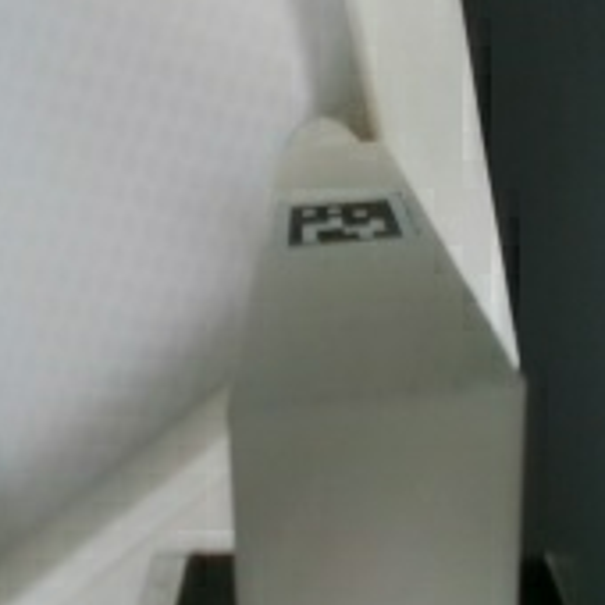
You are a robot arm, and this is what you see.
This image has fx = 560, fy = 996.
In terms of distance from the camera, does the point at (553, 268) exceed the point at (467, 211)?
Yes

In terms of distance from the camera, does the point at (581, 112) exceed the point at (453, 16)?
Yes

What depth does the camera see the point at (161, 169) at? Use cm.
18.1 centimetres

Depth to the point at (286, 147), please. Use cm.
18.4 centimetres

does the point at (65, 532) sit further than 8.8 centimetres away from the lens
Yes

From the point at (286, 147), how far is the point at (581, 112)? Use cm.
10.2 centimetres

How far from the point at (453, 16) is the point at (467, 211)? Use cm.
3.2 centimetres

